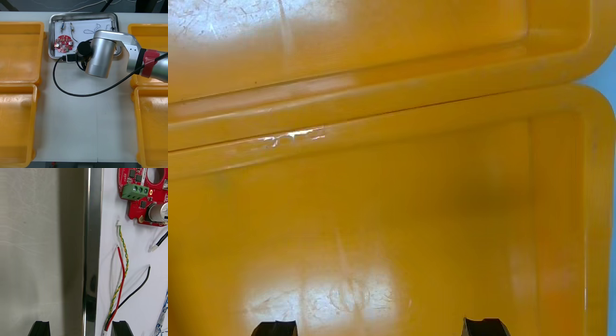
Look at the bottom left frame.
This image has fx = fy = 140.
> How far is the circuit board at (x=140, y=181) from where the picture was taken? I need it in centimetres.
about 12.6 centimetres
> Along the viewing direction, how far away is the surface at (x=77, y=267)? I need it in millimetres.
about 124 millimetres
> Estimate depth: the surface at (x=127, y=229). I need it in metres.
about 0.139 metres
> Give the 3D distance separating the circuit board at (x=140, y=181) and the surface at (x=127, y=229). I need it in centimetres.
about 4.2 centimetres
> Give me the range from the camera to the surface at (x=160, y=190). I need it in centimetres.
about 13.5 centimetres
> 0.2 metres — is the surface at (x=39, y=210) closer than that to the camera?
yes
